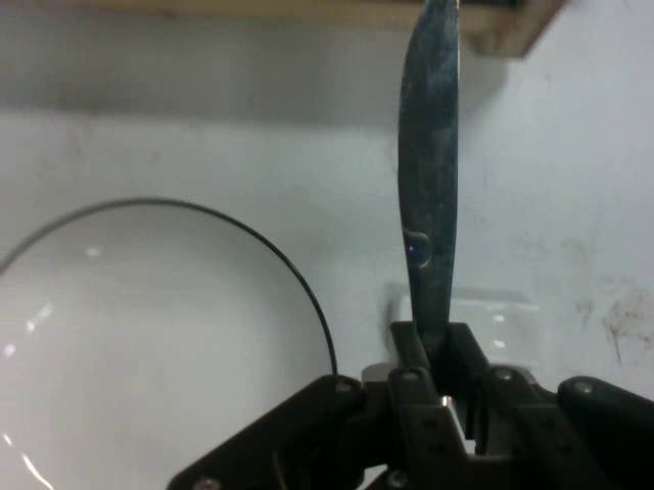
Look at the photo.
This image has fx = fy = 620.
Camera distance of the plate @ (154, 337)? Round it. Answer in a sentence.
The plate @ (154, 337) lies at roughly 31 centimeters from the camera.

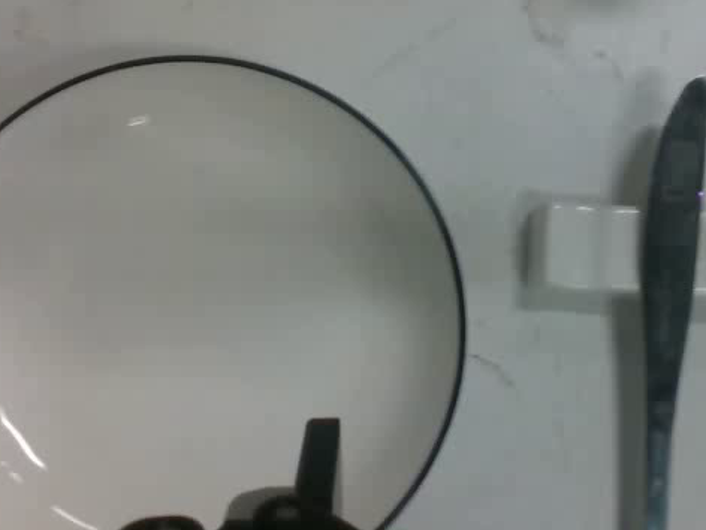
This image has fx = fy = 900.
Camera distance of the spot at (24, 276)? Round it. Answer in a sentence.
The spot at (24, 276) lies at roughly 31 centimeters from the camera.

